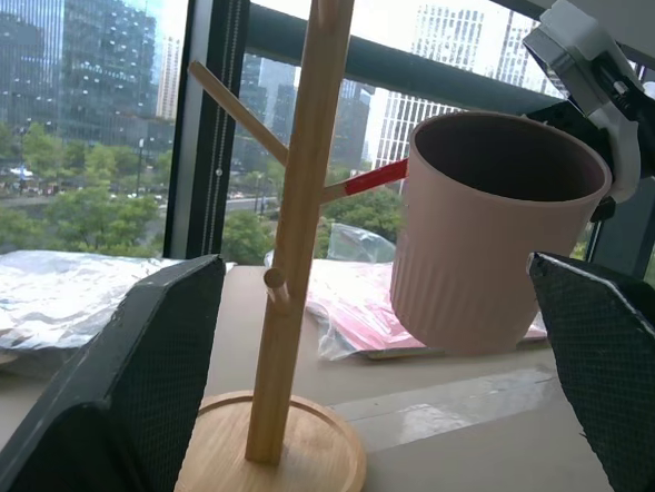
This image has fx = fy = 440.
The camera is separated from pixel [503, 335] by 20.2 cm.
Relative to the camera, pixel [628, 173] sits at a depth of 22.2 cm.
Of pixel [555, 350] and pixel [268, 370], the more remote from the camera is pixel [268, 370].
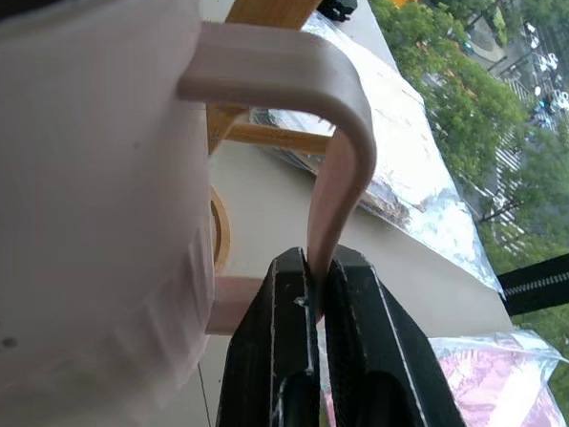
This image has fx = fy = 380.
The camera is separated from pixel [170, 254] by 7.8 cm.
Relative to the camera, pixel [496, 346] sits at a depth of 37.5 cm.
Of pixel [545, 416] and pixel [477, 264], the more remote from the camera is pixel [477, 264].
